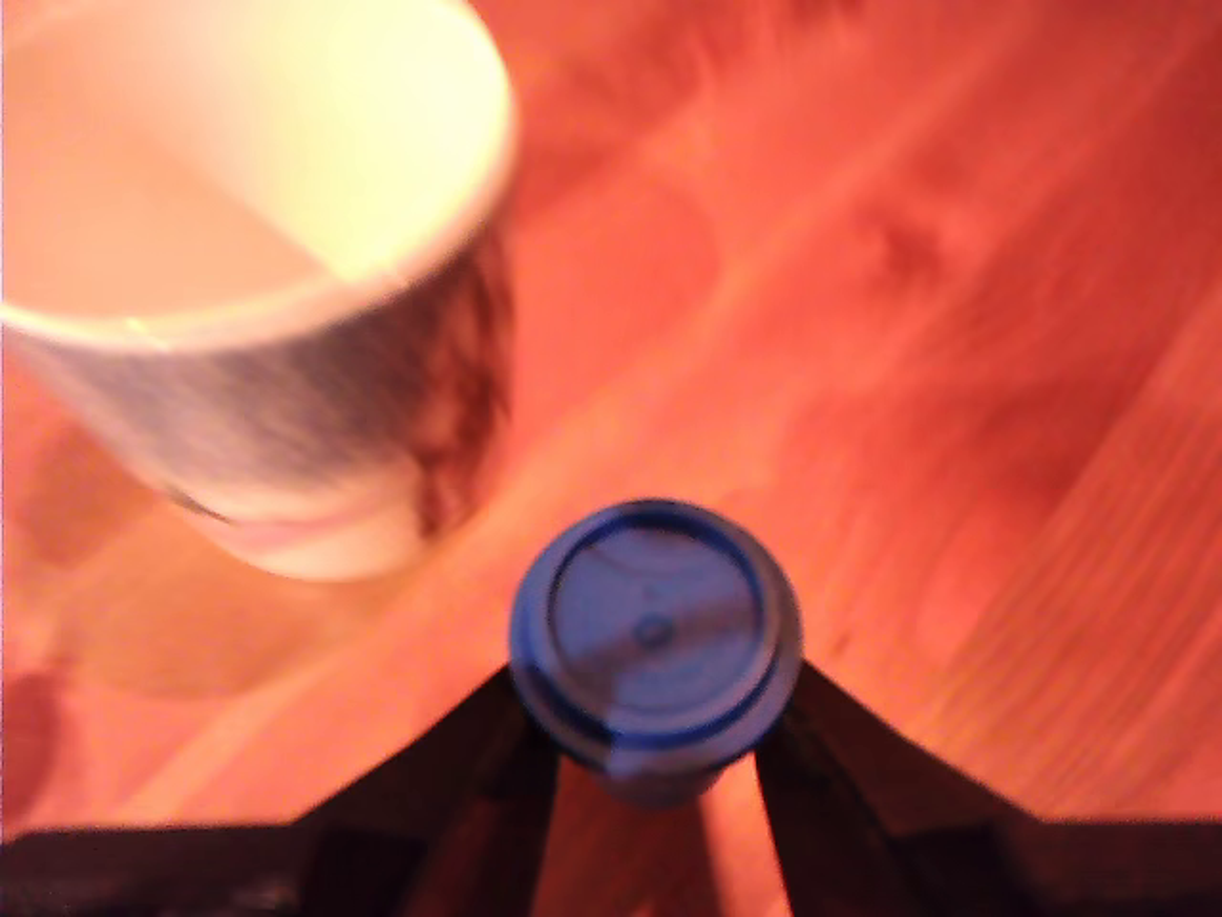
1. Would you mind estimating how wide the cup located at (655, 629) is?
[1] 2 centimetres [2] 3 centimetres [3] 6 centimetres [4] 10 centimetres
2
